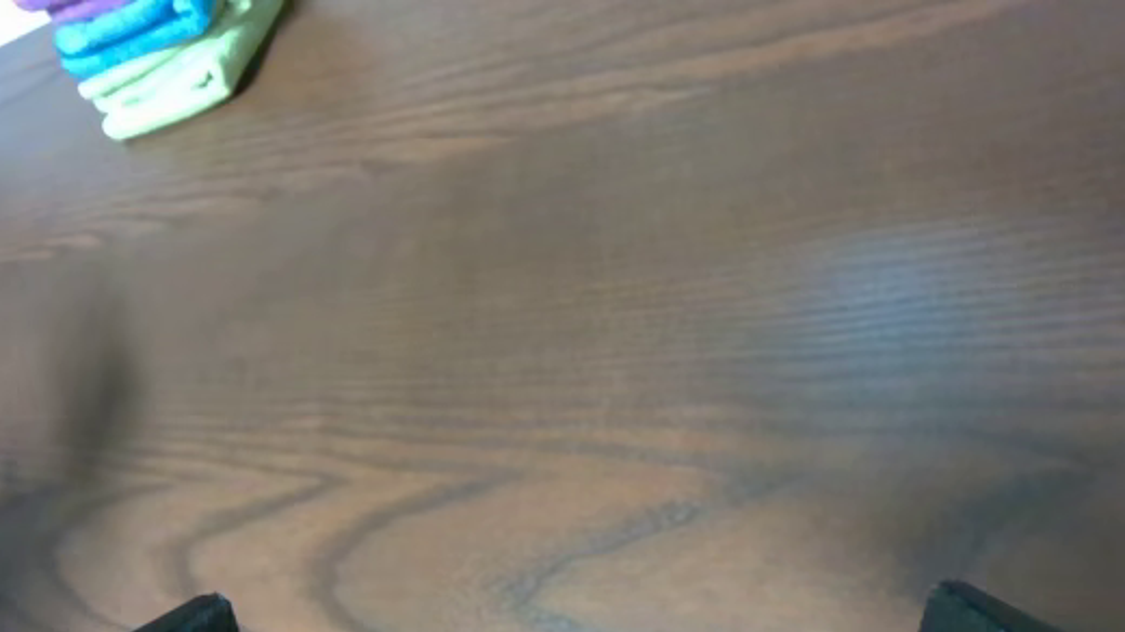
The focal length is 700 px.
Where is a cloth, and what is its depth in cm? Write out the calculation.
Position in the image: (154, 94)
Opposite edges: (181, 46), (214, 104)
Apparent size = √((214 - 181)² + (104 - 46)²) = 67 px
True size ≈ 4.5 cm
Distance = focal length × true size / apparent size = 700 × 4.5 / 67 = 47.0 cm
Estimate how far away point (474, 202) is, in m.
0.351
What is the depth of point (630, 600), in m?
0.239
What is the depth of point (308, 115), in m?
0.452
